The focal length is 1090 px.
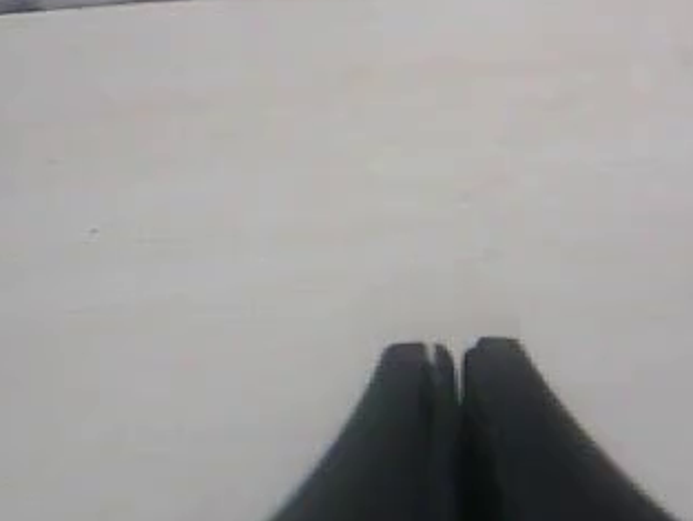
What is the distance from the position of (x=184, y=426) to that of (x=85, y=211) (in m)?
0.15

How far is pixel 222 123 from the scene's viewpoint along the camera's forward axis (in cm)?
54.8

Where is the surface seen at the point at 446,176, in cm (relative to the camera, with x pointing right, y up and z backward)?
(4.5, 3.8, -49.0)

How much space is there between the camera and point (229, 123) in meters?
0.55

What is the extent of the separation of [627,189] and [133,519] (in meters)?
0.24

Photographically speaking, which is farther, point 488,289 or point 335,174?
point 335,174

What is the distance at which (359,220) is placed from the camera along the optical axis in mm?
470

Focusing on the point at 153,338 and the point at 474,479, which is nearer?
the point at 474,479

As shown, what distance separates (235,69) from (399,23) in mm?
100

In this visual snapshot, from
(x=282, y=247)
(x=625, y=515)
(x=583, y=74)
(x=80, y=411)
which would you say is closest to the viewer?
(x=625, y=515)

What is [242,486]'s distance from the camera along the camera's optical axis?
36.3 cm

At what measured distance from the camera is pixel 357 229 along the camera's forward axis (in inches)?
18.28

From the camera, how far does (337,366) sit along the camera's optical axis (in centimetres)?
40.1

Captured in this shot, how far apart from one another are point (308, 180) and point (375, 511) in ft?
1.38

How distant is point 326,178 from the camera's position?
49.9 cm

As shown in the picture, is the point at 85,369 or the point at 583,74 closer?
the point at 85,369

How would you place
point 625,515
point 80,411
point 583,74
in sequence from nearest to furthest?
1. point 625,515
2. point 80,411
3. point 583,74

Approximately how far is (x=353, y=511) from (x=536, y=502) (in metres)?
0.01

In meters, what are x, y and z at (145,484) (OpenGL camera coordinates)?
(-0.064, -0.072, -0.369)

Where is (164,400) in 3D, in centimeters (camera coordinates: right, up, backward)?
(-6.3, -4.9, -39.8)

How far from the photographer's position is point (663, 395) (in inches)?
14.57

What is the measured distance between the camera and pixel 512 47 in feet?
1.91

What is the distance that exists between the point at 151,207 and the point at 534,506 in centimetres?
42.6
